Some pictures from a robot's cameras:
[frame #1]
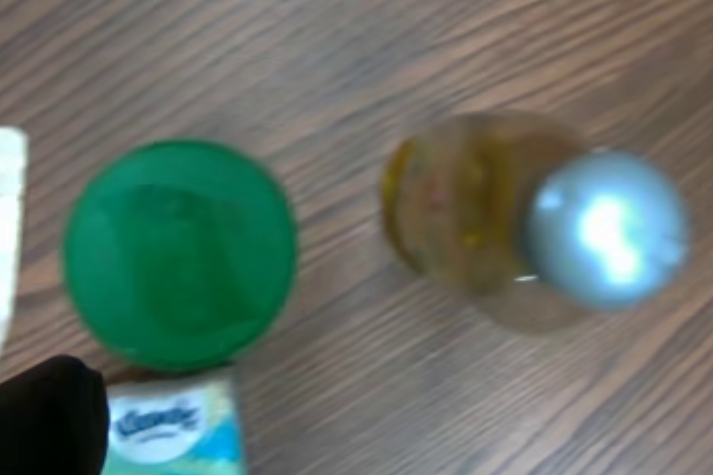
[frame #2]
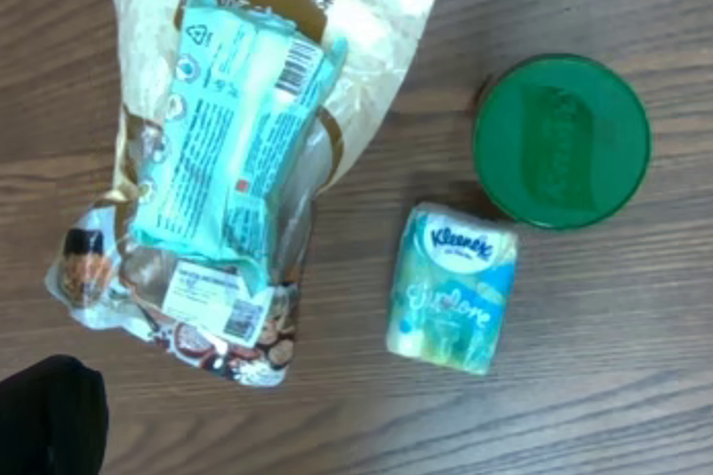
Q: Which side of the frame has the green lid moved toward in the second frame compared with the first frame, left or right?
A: right
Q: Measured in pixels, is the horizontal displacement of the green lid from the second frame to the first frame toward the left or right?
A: left
